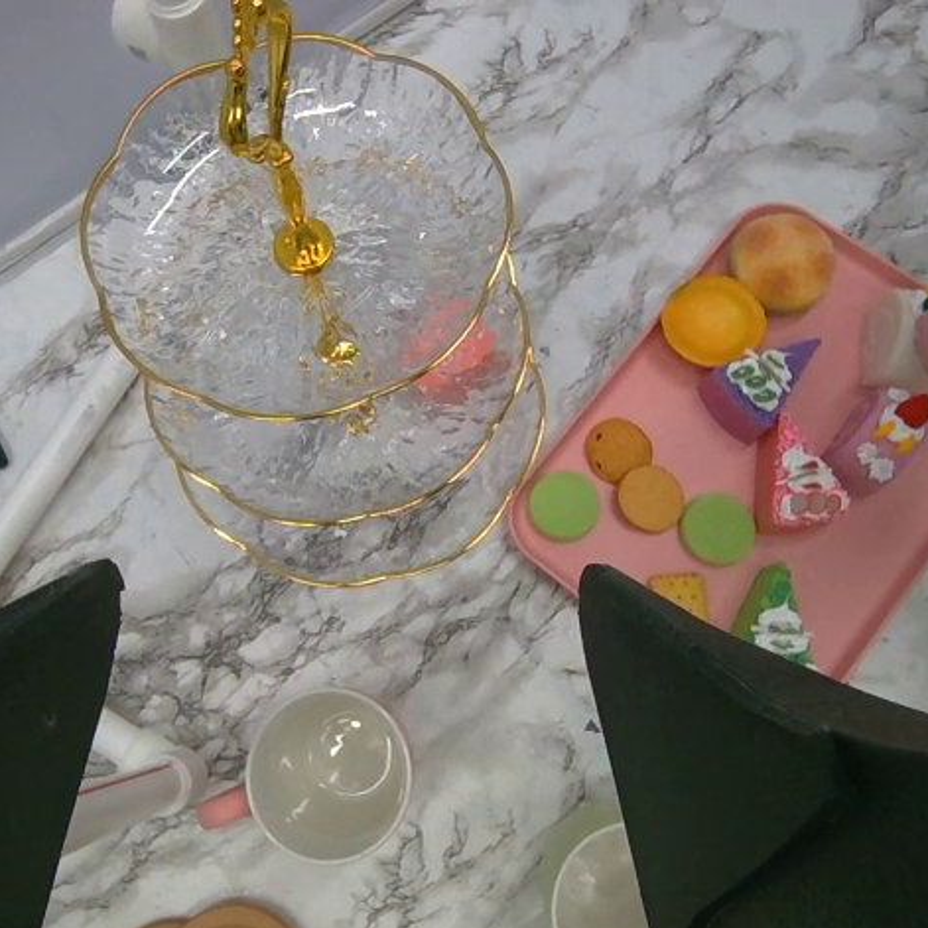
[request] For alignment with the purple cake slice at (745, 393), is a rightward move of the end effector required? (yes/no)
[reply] Yes.
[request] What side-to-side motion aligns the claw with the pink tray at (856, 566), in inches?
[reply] right: 11.8
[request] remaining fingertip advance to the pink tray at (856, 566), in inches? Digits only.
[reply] 7.2
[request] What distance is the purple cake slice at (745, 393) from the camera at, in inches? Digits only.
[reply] 18.4
